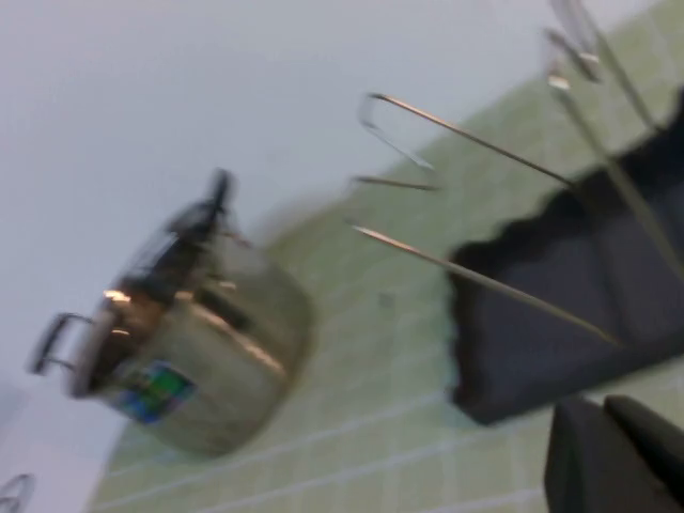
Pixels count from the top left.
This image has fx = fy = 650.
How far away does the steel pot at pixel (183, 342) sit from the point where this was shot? 524 mm
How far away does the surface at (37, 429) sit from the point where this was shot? 976 mm
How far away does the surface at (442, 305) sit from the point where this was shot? 489 mm
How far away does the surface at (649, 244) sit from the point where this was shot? 386 mm
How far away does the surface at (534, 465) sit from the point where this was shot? 354 mm
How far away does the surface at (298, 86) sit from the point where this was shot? 663 mm
